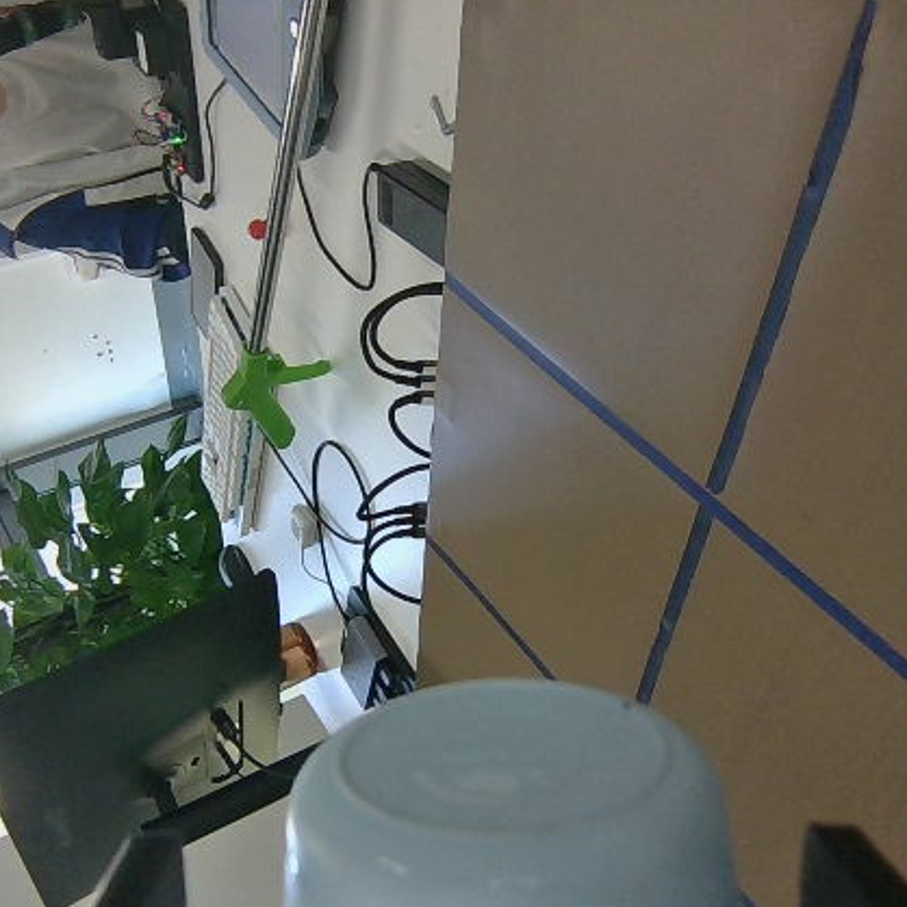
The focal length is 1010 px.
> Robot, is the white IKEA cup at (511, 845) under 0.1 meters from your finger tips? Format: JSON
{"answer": true}
